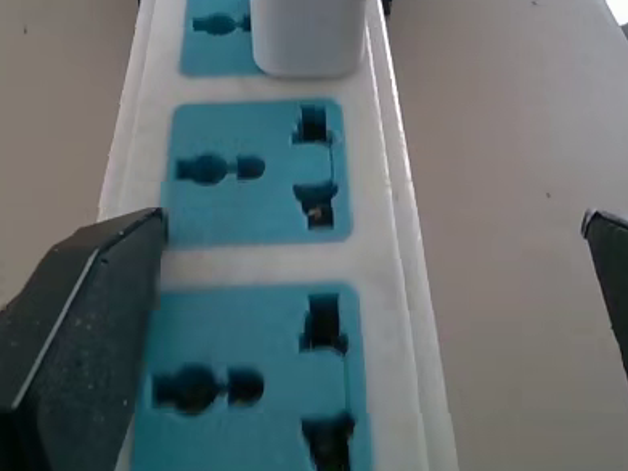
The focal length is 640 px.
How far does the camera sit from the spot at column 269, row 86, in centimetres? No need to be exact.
12 cm
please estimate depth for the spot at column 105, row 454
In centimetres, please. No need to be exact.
8 cm
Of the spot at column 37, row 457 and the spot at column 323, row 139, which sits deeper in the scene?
the spot at column 323, row 139
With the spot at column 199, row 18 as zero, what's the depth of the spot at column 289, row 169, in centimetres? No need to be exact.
-2 cm
